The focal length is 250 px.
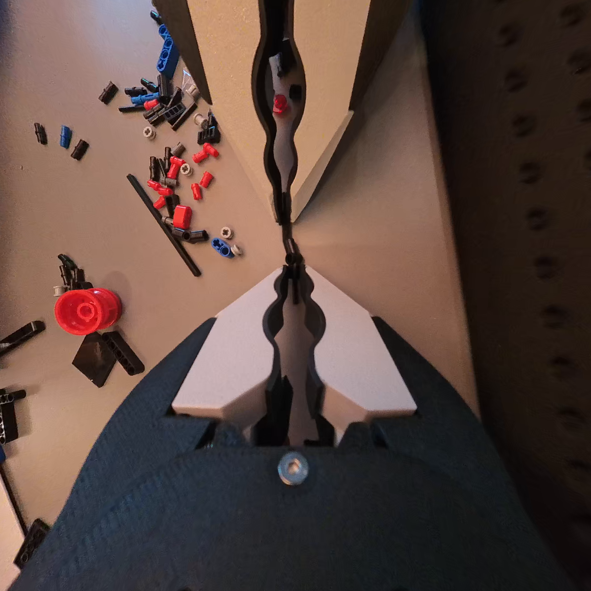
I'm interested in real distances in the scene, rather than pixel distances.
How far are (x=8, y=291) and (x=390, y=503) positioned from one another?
1.040 ft

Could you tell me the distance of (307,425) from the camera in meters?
0.152

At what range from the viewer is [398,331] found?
14.1 cm

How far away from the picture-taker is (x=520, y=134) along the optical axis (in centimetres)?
11.2

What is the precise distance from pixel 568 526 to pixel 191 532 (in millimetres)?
159

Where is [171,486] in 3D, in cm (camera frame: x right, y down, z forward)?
(-2.3, 3.6, 4.7)

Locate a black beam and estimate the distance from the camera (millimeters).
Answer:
(123, 351), 176 millimeters

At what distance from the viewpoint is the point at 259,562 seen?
0.038 meters

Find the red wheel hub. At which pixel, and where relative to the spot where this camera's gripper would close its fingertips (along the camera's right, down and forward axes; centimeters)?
(86, 310), offset (-14.8, 2.6, 2.4)

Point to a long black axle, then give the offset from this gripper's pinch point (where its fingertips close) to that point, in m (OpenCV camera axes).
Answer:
[163, 225], offset (-0.093, -0.034, 0.023)

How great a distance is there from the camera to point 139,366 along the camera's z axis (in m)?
0.177

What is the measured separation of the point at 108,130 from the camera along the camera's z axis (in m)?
0.192

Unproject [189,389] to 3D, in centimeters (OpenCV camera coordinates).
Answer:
(-2.9, 2.6, 6.9)

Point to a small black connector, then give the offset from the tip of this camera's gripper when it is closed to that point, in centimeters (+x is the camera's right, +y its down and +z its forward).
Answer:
[291,252], offset (-0.2, -1.0, -0.3)

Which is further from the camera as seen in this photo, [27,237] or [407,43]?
[27,237]

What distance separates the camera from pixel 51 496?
0.198 metres

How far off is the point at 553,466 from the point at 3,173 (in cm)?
42.5

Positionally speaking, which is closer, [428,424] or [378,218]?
[428,424]

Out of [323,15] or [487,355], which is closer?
[323,15]

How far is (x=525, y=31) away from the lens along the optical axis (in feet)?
0.366
